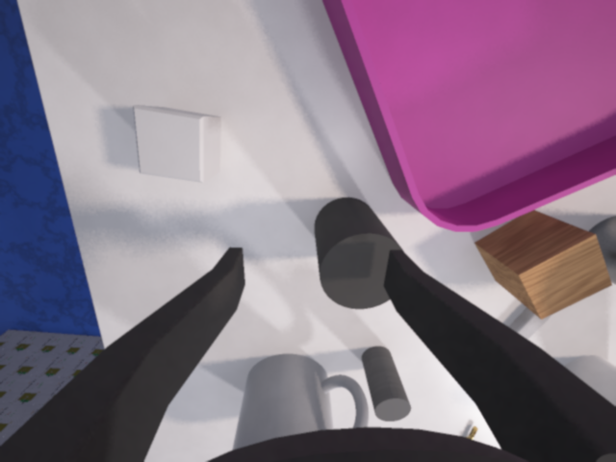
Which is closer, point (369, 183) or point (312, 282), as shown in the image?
point (369, 183)

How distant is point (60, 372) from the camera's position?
3.059 feet

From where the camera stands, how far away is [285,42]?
0.145 metres

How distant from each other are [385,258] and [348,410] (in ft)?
0.765

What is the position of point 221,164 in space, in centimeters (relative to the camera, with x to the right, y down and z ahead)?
(-5.7, -4.4, 17.1)

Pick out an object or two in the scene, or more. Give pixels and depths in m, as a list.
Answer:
- cylinder [352, 253]: 0.130 m
- plug [527, 323]: 0.222 m
- block [545, 262]: 0.155 m
- mug [292, 399]: 0.204 m
- bolt [473, 432]: 0.292 m

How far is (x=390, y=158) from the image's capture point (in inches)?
6.04

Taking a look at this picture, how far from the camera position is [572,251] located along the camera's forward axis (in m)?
0.153

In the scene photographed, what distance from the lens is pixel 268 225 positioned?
0.623 feet

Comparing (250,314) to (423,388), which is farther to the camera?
(423,388)

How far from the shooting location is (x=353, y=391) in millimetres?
207

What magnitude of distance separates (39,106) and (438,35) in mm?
1060

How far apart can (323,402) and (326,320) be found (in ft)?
0.219

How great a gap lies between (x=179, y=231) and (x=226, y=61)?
11.7cm

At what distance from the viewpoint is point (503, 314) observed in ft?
0.753

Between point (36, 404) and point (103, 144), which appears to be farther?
point (36, 404)

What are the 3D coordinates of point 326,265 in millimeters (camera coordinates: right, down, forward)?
(10, 17, 132)

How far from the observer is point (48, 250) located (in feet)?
3.032
